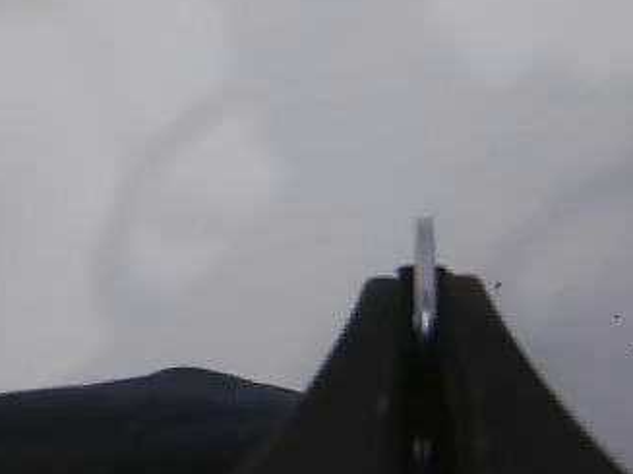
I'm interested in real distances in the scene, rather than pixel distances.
Q1. I want to know how far pixel (239, 223) is from pixel (208, 171).
A1. 0.030 m

Q2. Depth to pixel (43, 22), please.
A2. 0.445 m

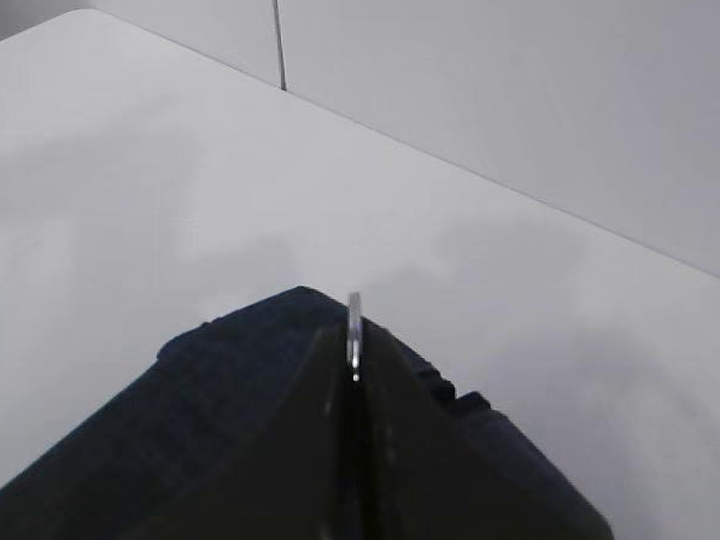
Q3. I want to know how far pixel (714, 119) is from pixel (701, 246).
A3. 0.096 m

Q4. Depth to pixel (679, 92), please.
A4. 0.352 m

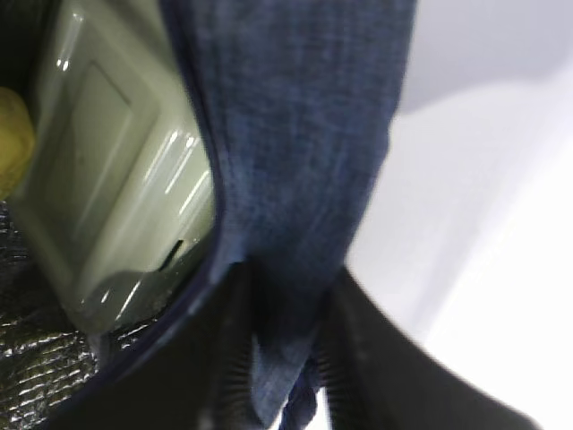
Q5. I want to know how far pixel (47, 210) is from pixel (510, 365).
A5. 0.198 m

Q6. Depth to pixel (498, 90), please.
A6. 0.155 m

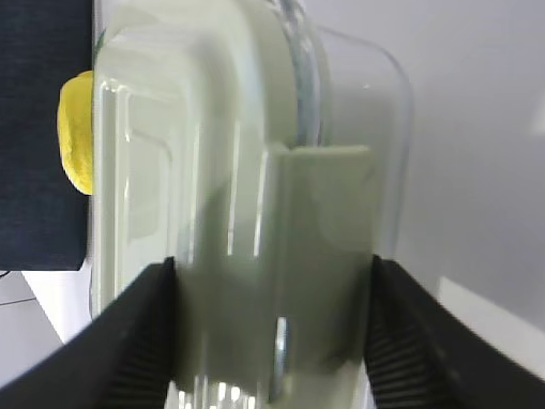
Q7. I want to know how far pixel (215, 380) is from pixel (57, 255).
A7. 0.341 m

Q8. Depth to pixel (215, 380), please.
A8. 0.106 m

